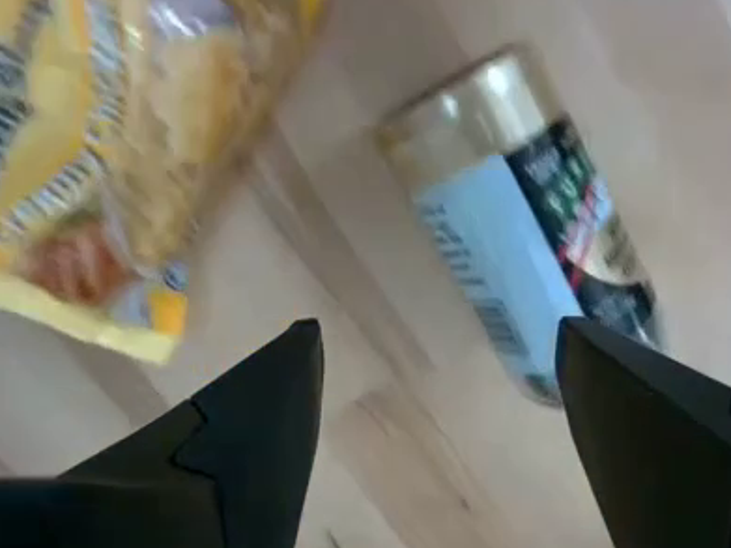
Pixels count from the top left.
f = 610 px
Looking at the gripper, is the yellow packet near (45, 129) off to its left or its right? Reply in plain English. Aligning the TCP with the yellow packet near (45, 129) requires a shift to the left.
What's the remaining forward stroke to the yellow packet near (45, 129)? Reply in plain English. In the pointing direction, the distance still to close between the jaws and the yellow packet near (45, 129) is 74 mm.
